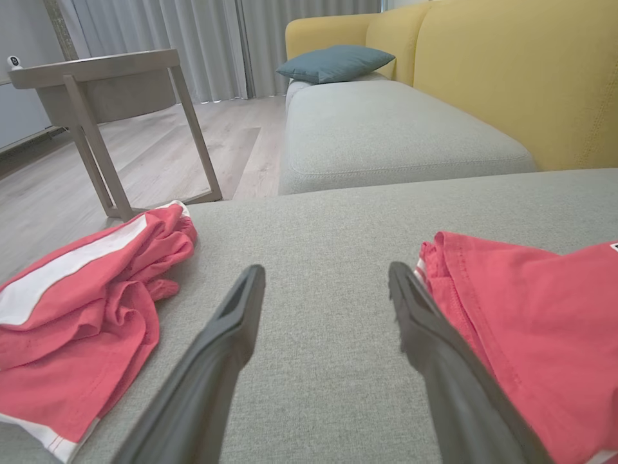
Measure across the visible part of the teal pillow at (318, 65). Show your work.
Physical size ≈ 65.0 cm
Edges: (276, 69), (394, 58)
Size in pixels = sqrt((394 - 276)^2 + (69 - 58)^2) = 119 px
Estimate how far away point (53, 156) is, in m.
2.117
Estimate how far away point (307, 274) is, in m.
0.306
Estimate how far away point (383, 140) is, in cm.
70.5
